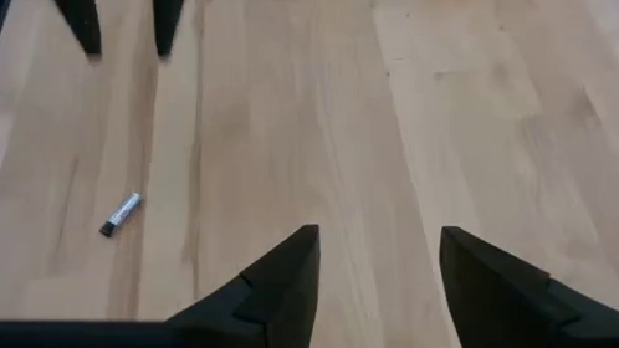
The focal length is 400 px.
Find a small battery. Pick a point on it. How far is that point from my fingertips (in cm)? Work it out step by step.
Where the fingertips would meet: at (384, 239), depth ≈ 10.9 cm
Small battery: at (132, 203), depth ≈ 34.6 cm
Ahead = object depth - fingertip depth = 34.6 - 10.9 = 23.7 cm
Right of the fingertips ≈ -19.5 cm
Down from the fingertips ≈ 0.9 cm
Total distance = sqrt(ahead^2 + right^2 + down^2) = sqrt(23.7^2 + (-19.5)^2 + 0.9^2) = 30.7 cm
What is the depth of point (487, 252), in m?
0.087
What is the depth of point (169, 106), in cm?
39.7
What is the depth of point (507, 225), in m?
0.332
